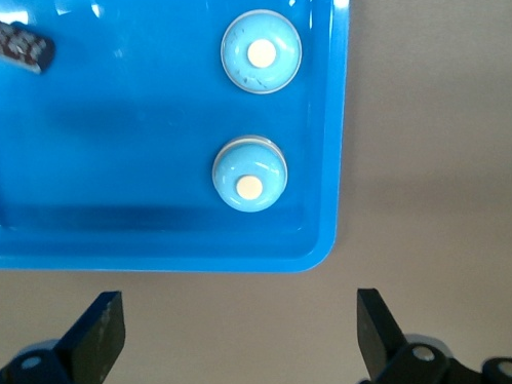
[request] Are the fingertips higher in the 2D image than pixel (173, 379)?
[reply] yes
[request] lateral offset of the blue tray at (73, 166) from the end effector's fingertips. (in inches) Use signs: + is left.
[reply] 6.2
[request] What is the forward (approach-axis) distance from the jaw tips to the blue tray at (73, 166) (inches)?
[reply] 7.5
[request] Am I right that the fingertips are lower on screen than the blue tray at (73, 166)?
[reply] yes
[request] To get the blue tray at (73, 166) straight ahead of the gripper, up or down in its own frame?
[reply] up
